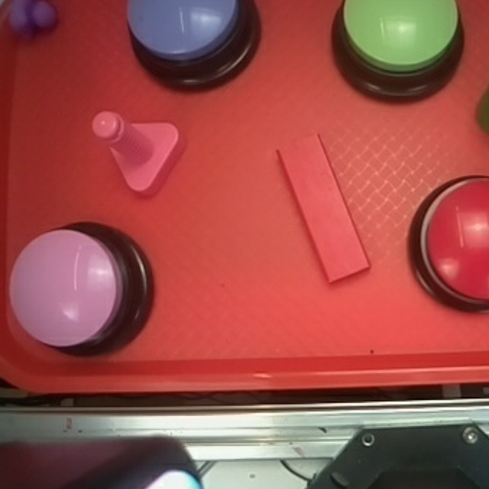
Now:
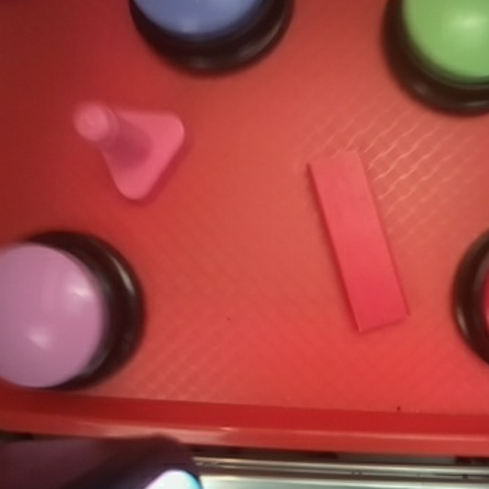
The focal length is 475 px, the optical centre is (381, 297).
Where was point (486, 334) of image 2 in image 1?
[439, 279]
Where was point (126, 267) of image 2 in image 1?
[137, 249]
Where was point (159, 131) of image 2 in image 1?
[159, 135]
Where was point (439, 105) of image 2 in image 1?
[383, 95]
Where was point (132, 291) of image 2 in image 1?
[143, 268]
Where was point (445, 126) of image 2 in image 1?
[391, 113]
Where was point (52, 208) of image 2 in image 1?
[75, 207]
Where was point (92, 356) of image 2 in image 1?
[112, 320]
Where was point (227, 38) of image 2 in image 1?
[208, 58]
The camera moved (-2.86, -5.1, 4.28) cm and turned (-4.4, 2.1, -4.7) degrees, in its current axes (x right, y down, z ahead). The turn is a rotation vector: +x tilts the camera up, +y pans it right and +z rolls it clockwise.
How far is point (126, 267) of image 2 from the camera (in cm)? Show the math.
Same point in image 1: (137, 249)
Lens distortion: too large to triangulate
Depth by eye ≈ 24.1 cm
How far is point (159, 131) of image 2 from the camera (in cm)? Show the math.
Same point in image 1: (159, 135)
Lens distortion: too large to triangulate
Depth by eye ≈ 23.8 cm
